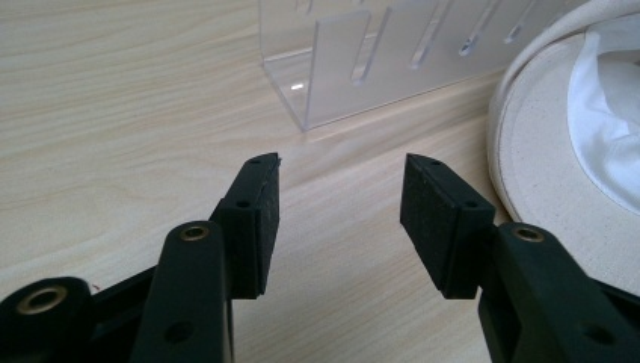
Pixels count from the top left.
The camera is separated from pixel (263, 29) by 196 millimeters.
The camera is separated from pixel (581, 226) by 157 millimeters.
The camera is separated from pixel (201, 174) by 163 millimeters.
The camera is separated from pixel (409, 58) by 177 millimeters.
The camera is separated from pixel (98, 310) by 62 millimeters.
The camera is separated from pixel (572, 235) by 154 millimeters.
